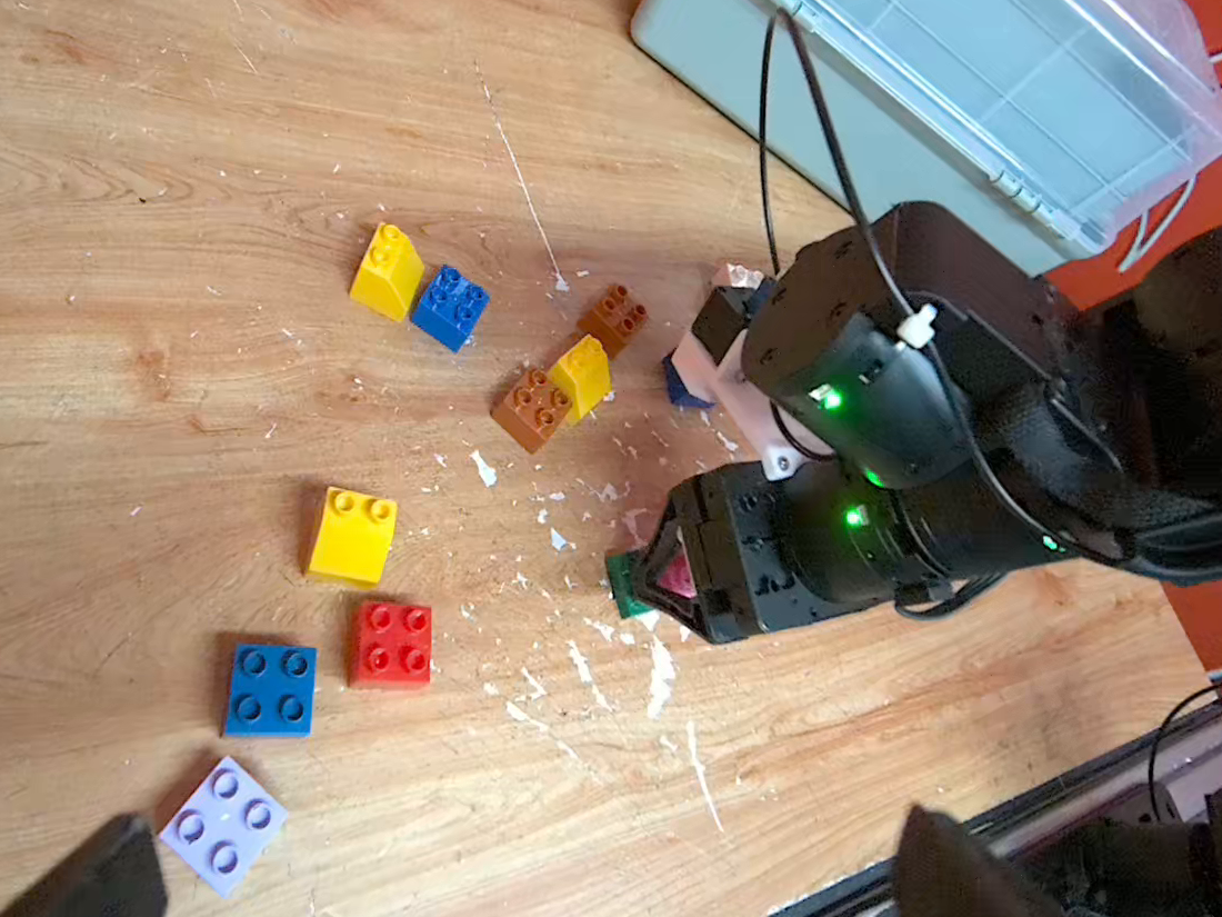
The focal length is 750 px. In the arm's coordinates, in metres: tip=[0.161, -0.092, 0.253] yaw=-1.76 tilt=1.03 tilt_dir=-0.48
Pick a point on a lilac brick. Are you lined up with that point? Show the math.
Lilac brick: pixel (224, 824)
Where the gripper would land if lowered straight down: (259, 850)
Error right in the image ≈ -0.013 m
Error up in the image ≈ 0.008 m
Image right, in the arm's axes = (cos(yaw), sin(yaw)) = (cos(-1.76), sin(-1.76)) = (-0.188, -0.982)
Image up, in the arm's axes = (-sin(yaw), cos(yaw)) = (0.982, -0.188)
Move = error right × image right + error up × image up = -0.013 × (-0.188, -0.982) + 0.008 × (0.982, -0.188) = (0.010, 0.011) m
Goal = tip + move = (0.161, -0.092) + (0.010, 0.011) = (0.171, -0.081) m
Distance to move = √(0.010² + 0.011²) = 0.015 m
Lined up (within 0.02 m)? 0.015 < 0.02, so yes
